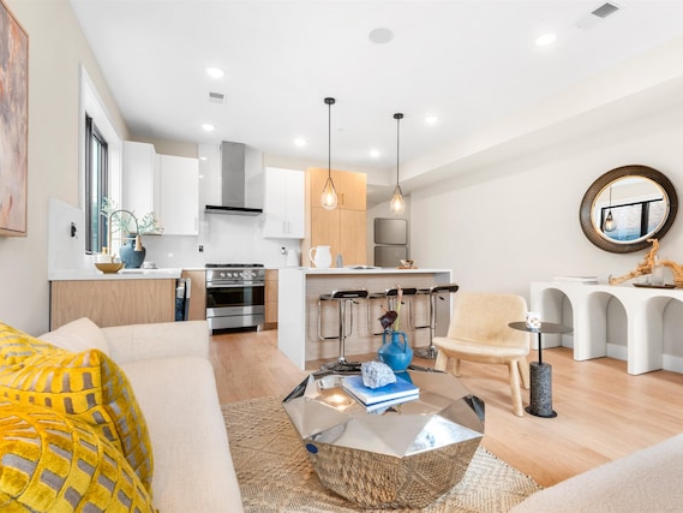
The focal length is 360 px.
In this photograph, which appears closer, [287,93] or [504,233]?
[287,93]

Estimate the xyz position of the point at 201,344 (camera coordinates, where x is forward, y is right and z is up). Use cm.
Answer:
(216, -83, -52)

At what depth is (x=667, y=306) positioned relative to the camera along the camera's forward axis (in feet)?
10.6

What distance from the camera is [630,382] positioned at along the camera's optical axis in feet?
9.33

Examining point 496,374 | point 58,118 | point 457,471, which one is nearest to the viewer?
point 457,471

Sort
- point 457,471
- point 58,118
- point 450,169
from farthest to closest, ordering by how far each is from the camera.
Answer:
point 450,169 > point 58,118 > point 457,471

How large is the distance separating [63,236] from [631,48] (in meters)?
4.39

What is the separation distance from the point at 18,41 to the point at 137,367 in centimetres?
155

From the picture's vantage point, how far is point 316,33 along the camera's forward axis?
8.97 ft

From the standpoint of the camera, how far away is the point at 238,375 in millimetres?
3106

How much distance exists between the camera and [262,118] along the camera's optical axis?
4.37 m

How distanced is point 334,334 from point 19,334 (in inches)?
112

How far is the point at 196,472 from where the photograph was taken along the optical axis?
94 cm

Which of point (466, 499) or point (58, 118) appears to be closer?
point (466, 499)

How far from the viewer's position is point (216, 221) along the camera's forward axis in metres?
5.56

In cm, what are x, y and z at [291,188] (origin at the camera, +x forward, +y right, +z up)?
(553, -76, 105)

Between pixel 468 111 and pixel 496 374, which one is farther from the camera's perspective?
pixel 468 111

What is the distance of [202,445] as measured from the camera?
3.58 feet

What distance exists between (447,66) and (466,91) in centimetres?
56

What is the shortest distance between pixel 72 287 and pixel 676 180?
483cm

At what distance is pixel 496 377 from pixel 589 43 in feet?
9.16

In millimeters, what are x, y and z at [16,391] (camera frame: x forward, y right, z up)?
(691, -602, -249)

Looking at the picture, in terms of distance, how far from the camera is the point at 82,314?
2182 millimetres
